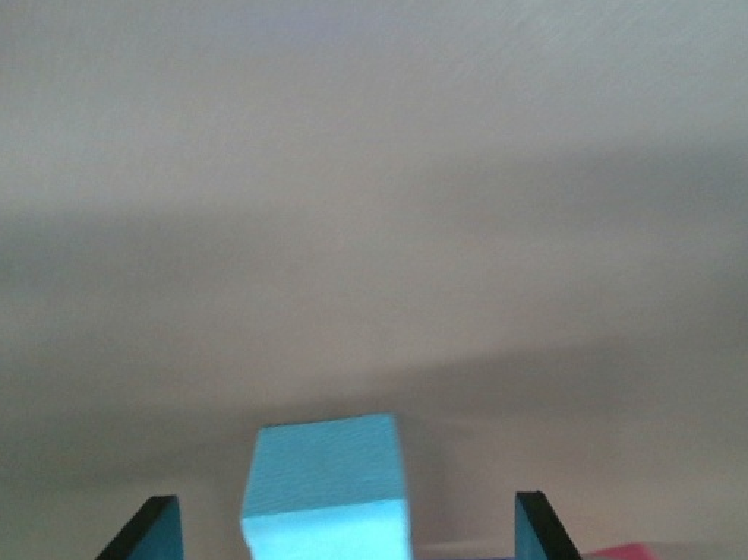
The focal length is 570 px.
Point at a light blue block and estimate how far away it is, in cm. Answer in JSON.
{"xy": [324, 512], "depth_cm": 19.7}
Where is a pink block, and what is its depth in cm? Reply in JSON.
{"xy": [637, 554], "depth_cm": 27.9}
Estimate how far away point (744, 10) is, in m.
0.207
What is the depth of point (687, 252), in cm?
23.7
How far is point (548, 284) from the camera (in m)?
0.237
